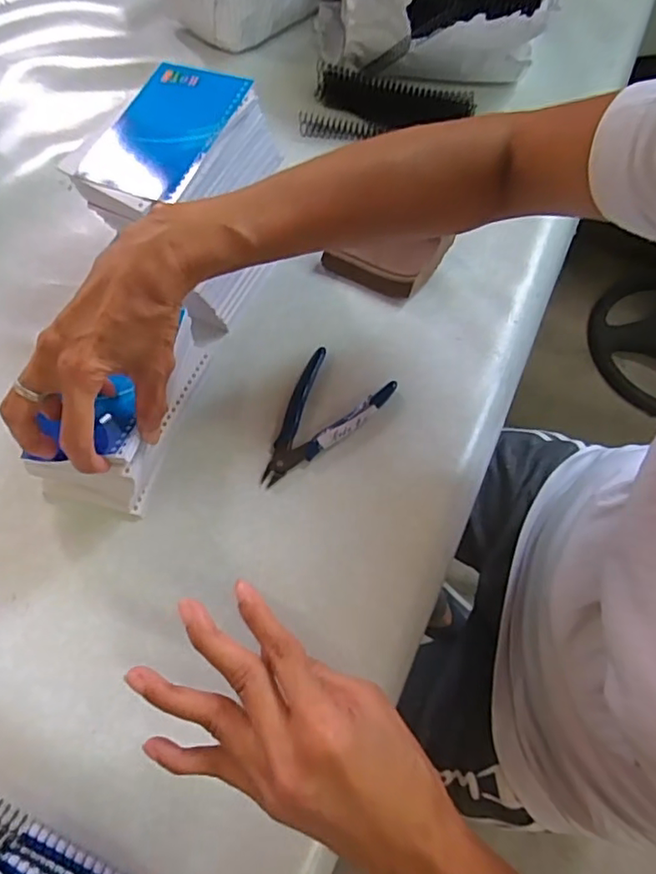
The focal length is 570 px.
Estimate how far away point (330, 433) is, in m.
0.433
